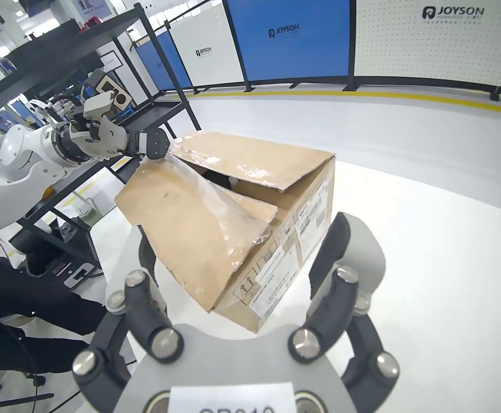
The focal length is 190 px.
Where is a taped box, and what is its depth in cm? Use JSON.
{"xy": [235, 244], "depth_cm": 18.7}
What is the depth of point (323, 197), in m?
0.271
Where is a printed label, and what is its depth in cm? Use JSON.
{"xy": [312, 224], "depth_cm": 27.8}
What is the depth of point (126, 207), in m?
0.309
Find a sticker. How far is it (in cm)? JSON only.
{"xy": [275, 397], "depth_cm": 4.6}
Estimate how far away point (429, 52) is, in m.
1.377
